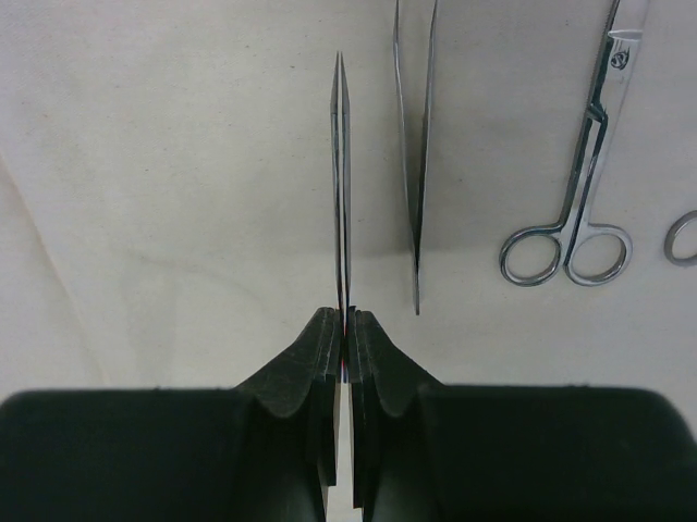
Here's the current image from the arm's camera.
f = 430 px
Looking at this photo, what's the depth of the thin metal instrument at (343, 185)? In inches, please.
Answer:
It's 6.2 inches away.
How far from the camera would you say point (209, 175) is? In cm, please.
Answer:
It's roughly 15.5 centimetres from the lens.
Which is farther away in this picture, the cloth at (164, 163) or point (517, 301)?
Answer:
Probably point (517, 301).
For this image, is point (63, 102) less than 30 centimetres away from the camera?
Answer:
yes
